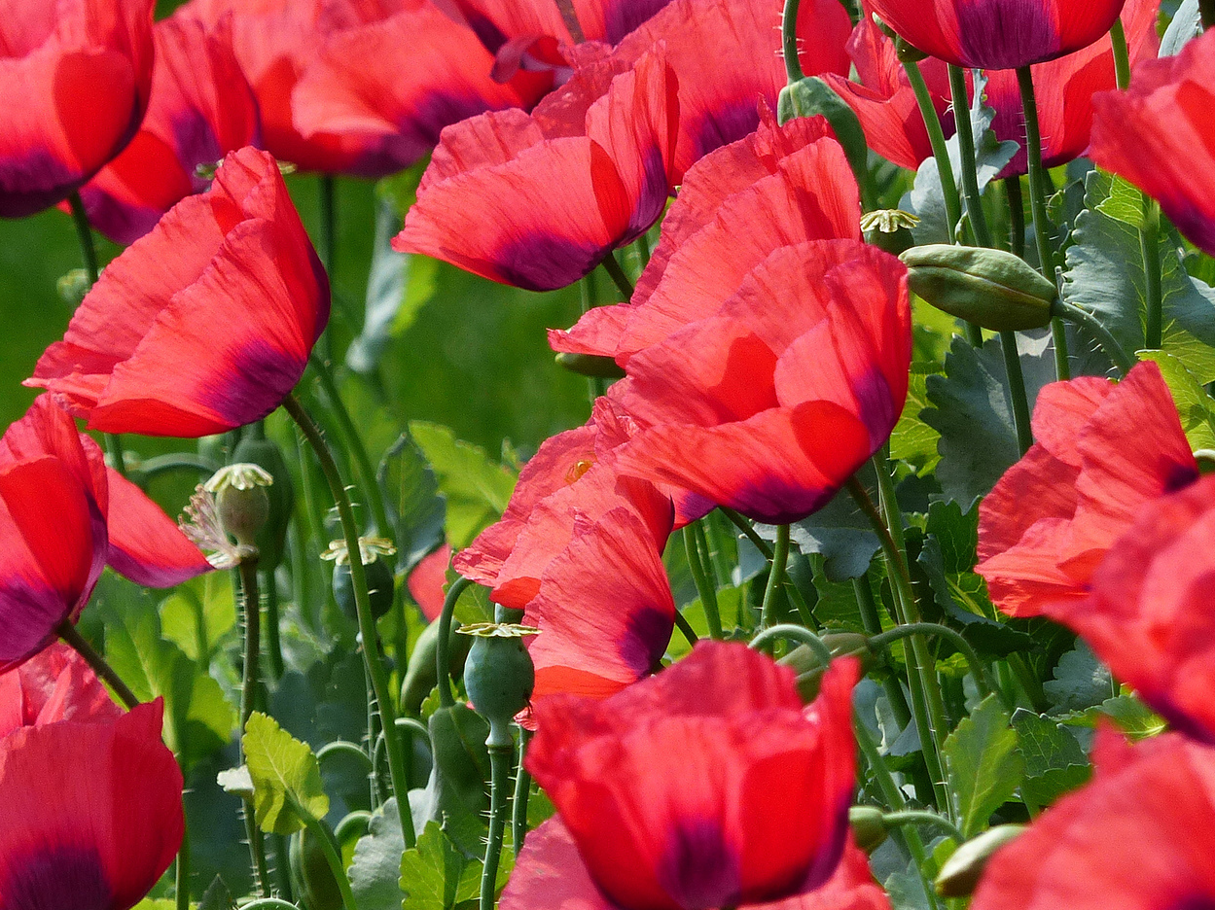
Query: The lobed poppy leaf near x=982, y=765 or the poppy stem near x=362, y=615, farther from camera?
Result: The poppy stem.
Query: For my lab report, what is the width of the poppy stem near x=362, y=615 in mm?
Result: Approximately 6 millimeters.
